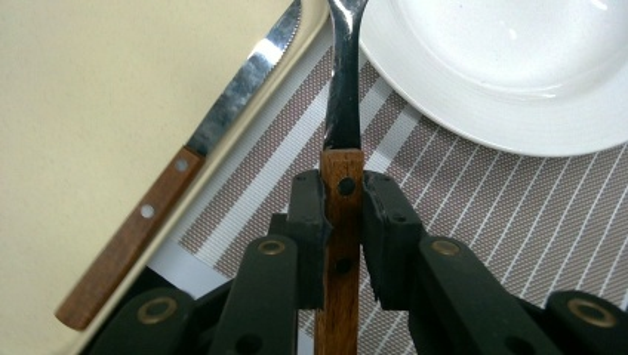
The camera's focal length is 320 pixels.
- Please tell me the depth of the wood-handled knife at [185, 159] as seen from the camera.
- 16 centimeters.
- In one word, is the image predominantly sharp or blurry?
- Sharp
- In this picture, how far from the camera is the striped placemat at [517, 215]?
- 18 centimeters.
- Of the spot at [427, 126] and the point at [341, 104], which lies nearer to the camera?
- The point at [341, 104].
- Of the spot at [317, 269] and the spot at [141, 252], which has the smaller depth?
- The spot at [317, 269].
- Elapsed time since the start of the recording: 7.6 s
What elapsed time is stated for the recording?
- 7.6 seconds
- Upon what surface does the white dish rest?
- A striped placemat
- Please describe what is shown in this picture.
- A black gripper holds a wooden-handled metal utensil above a striped placemat, with a white plate to the right and a wooden-handled knife to the left.
